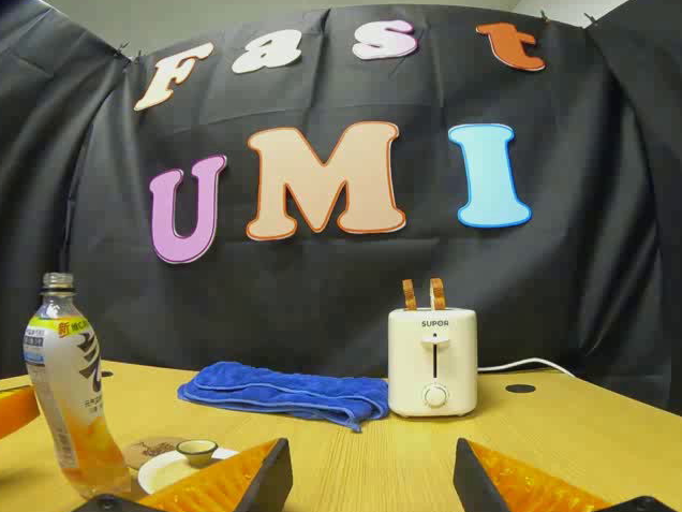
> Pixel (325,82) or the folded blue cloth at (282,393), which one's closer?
The folded blue cloth at (282,393)
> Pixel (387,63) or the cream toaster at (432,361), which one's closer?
The cream toaster at (432,361)
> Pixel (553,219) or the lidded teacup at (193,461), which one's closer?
The lidded teacup at (193,461)
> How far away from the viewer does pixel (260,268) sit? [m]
Approximately 0.807 metres
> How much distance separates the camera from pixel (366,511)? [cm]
Approximately 19.6 centimetres
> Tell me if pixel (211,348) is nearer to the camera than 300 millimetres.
No
